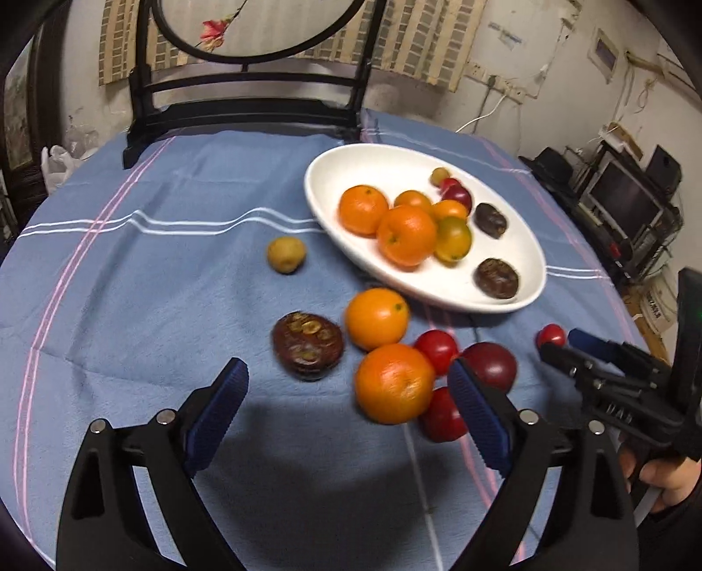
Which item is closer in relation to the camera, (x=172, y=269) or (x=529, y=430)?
(x=529, y=430)

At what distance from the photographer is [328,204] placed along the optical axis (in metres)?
0.232

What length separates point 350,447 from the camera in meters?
0.126

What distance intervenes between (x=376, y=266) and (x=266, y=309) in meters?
0.076

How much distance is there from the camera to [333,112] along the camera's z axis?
0.340m

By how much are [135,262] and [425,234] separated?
0.225 metres

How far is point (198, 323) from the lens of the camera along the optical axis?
0.151 m

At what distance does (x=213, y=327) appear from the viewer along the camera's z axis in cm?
15.2

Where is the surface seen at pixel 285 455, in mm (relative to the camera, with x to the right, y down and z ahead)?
(-32, 85, 117)

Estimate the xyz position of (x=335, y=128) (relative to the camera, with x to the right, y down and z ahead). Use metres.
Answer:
(-0.020, -0.273, 0.402)

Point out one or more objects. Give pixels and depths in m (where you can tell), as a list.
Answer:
- black wooden stand (246,106): 0.308 m
- plum (490,365): 0.137 m
- dark brown fruit (307,345): 0.138 m
- monitor (623,207)
- small yellow fruit (286,254): 0.181 m
- white oval plate (522,246): 0.256 m

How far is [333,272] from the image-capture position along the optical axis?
7.92 inches

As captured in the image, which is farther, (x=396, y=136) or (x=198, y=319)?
(x=396, y=136)

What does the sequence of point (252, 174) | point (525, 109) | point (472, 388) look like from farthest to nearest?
1. point (525, 109)
2. point (252, 174)
3. point (472, 388)

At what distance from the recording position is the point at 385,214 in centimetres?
19.3

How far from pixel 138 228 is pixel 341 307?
0.639 ft

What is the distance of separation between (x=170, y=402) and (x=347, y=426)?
0.100 meters

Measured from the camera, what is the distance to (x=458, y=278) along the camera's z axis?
0.217 meters
